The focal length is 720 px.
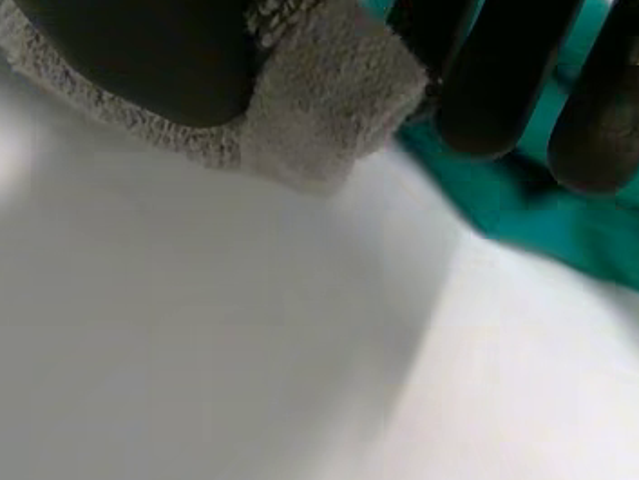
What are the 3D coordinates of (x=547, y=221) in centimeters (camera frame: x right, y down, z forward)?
(8.2, -0.7, 25.3)

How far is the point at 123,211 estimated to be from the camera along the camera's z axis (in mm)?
171

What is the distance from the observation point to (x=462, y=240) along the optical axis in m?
0.245

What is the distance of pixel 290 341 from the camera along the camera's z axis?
0.608 ft

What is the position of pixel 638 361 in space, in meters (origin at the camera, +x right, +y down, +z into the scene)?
(0.122, 0.046, 0.268)

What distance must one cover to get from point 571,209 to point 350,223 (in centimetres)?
8.8

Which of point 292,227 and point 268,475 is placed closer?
point 268,475

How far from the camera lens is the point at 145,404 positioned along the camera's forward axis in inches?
6.13

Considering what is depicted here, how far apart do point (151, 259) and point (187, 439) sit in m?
0.041

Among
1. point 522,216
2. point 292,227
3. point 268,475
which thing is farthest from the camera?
point 522,216

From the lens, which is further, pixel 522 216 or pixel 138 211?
pixel 522 216

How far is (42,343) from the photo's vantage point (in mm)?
148

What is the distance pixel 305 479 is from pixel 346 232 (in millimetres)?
74

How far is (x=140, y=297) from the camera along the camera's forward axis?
16.4 centimetres

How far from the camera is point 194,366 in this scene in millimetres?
168

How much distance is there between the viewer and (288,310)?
190mm

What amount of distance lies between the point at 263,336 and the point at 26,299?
0.056m

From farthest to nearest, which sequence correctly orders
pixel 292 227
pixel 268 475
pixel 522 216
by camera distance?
pixel 522 216 → pixel 292 227 → pixel 268 475

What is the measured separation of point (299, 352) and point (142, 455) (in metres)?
0.049

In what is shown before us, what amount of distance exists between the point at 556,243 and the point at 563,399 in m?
0.059

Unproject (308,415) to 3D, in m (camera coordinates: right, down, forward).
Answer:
(-0.002, 0.042, 0.178)

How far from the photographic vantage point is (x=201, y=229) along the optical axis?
18.6 cm

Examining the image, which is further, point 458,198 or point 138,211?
point 458,198
